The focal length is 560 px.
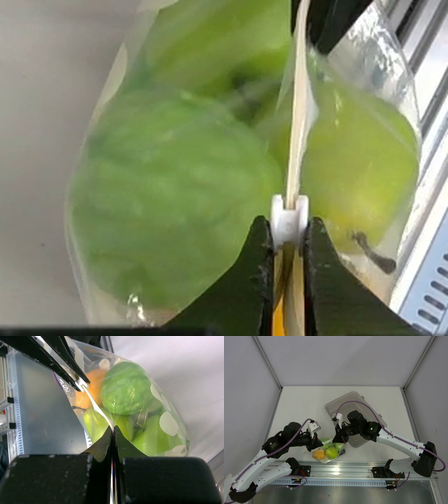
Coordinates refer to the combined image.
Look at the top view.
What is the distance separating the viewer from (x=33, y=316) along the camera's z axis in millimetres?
345

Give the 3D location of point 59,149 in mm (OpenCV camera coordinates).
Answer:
(-100, -11, 361)

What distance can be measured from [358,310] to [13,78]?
323 millimetres

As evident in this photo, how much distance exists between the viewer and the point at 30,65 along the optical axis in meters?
0.366

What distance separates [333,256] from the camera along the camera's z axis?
117mm

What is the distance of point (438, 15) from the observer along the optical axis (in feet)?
1.376

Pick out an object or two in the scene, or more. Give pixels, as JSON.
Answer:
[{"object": "zipper", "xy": [296, 129]}]

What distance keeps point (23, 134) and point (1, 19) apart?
7.4 centimetres

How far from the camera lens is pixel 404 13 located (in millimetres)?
417

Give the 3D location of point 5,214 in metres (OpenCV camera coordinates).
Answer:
(-0.128, 0.027, 0.350)

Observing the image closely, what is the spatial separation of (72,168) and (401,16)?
0.860 feet

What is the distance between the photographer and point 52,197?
14.00 inches

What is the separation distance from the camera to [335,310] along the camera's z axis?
0.087m

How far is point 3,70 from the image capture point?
363mm
